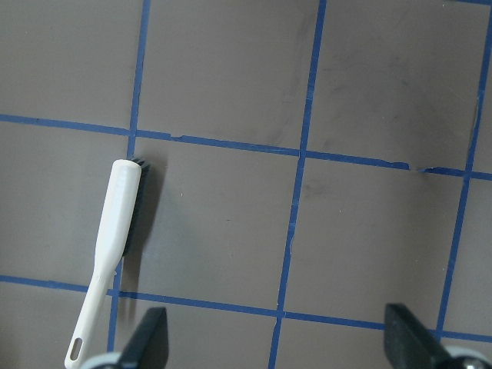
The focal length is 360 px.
Please report the distance between the lens and the white brush handle seen at x=118, y=207. No need to be exact.
18 inches

Looking at the image, is the white brush handle seen at x=118, y=207 situated on the gripper's left or right?
left

